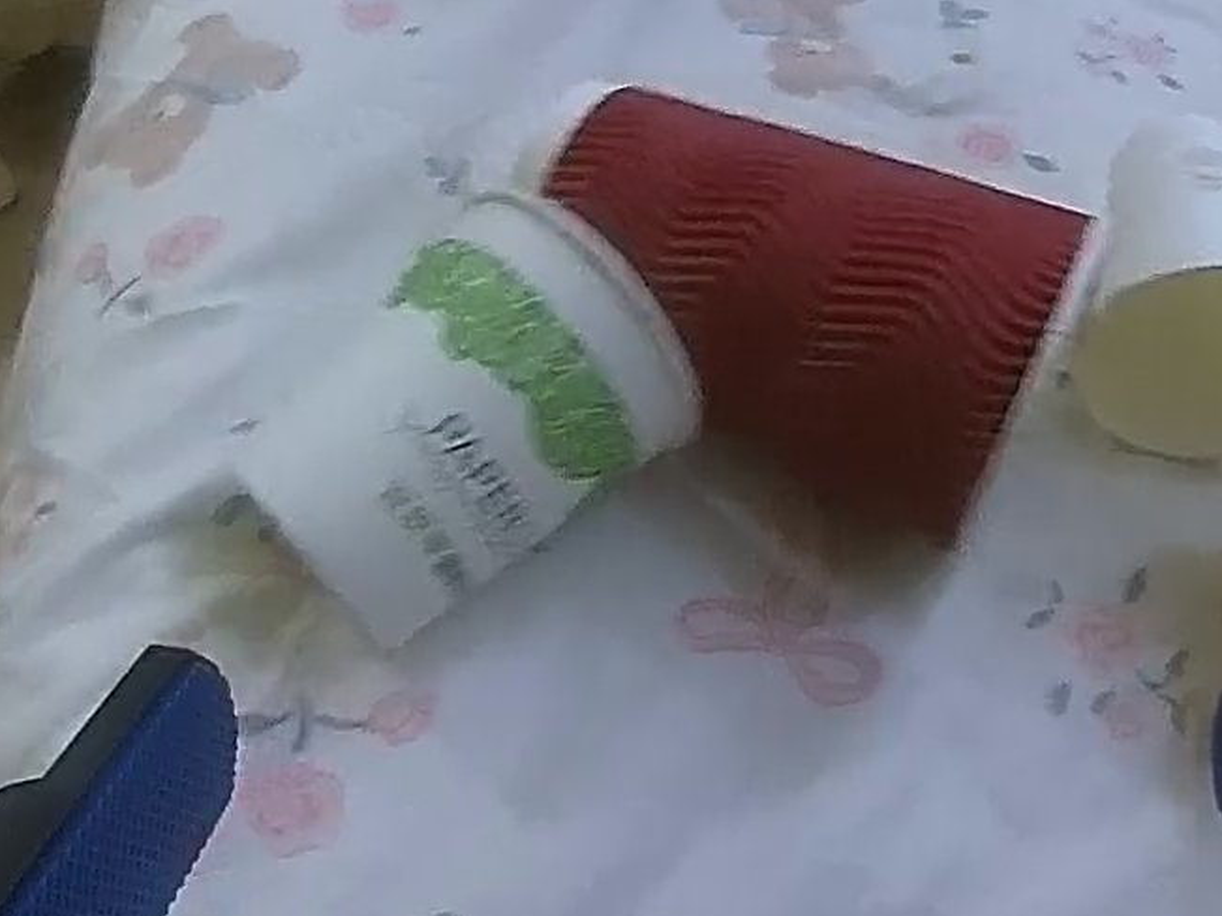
Question: Judging from the image, how far is the red ribbed cup at (864, 308) from the cartoon-print cup at (520, 368), in mm? Leave out the unit.
Answer: 69

Question: Do you know how wide the cartoon-print cup at (520, 368) is, in mm? Leave out the unit.
Answer: 55

Question: Tell me how long the cartoon-print cup at (520, 368) is, end to end. Report lengths in mm. Leave out the unit.
Answer: 84

